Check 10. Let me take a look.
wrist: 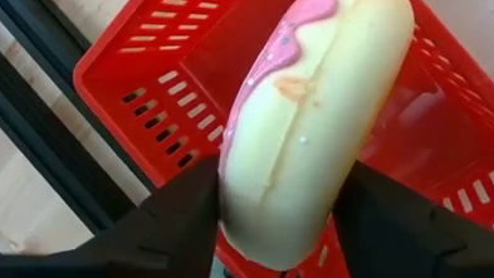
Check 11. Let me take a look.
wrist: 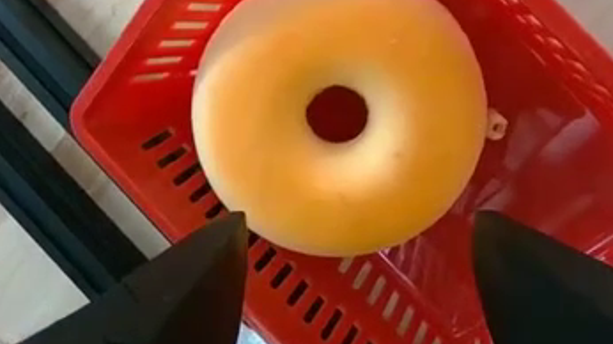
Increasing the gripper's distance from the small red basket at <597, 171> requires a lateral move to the left.
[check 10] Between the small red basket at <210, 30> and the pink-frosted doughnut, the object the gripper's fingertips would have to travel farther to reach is the small red basket.
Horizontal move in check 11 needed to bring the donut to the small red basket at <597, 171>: right.
